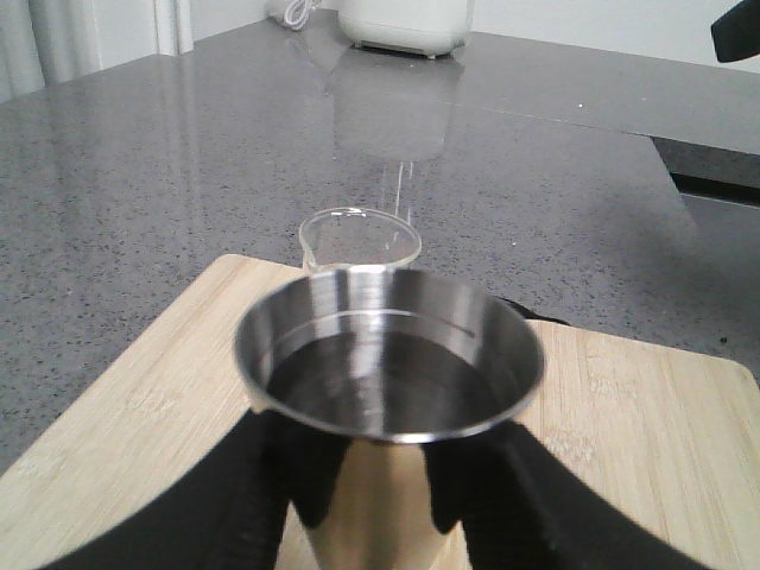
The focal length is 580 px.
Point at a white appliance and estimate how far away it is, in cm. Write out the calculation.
Position in the image: (404, 23)
Edges: (341, 29), (469, 29)
Size in the image = 469 − 341 = 128 px
True size ≈ 20.5 cm
Depth = focal length × true size ÷ size in the image = 580 × 20.5 ÷ 128 = 92.9 cm
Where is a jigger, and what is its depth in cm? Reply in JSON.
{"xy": [392, 358], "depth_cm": 11.3}
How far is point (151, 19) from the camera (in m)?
0.758
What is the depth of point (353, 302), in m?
0.112
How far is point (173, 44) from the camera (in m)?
0.786
